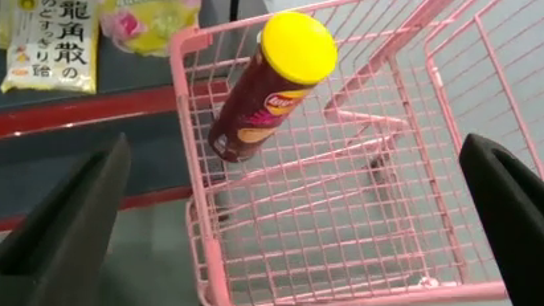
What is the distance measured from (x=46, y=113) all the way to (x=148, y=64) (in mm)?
167

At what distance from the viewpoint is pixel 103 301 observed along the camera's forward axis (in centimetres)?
102.5

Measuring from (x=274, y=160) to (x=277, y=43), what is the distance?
81.0 centimetres

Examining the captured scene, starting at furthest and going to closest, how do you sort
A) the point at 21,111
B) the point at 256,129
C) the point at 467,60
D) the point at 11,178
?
1. the point at 467,60
2. the point at 11,178
3. the point at 21,111
4. the point at 256,129

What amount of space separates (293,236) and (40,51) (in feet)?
2.434

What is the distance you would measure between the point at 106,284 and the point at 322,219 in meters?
0.573

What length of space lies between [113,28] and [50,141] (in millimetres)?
477

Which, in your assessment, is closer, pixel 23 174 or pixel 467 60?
pixel 23 174

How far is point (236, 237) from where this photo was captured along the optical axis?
3.537 feet

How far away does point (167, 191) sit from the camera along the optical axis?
99.6cm

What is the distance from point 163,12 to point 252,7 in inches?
27.98

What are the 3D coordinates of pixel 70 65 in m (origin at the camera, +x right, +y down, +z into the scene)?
(-0.296, -0.128, 0.628)

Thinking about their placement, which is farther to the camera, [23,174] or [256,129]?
[23,174]

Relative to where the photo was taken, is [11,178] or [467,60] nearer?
[11,178]

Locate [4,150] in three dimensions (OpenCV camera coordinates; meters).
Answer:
(-0.609, -0.005, 0.962)

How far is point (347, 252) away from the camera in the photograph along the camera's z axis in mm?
1142

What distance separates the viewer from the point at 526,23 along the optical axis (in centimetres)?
149.7

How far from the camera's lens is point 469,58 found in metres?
1.401

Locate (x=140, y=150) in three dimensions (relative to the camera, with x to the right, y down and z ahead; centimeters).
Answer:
(-30.8, -0.5, 100.3)

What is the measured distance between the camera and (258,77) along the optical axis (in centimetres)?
37.5

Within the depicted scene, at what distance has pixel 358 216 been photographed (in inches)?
46.86

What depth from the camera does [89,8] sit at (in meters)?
0.659

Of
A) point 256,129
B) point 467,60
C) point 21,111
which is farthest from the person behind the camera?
point 467,60
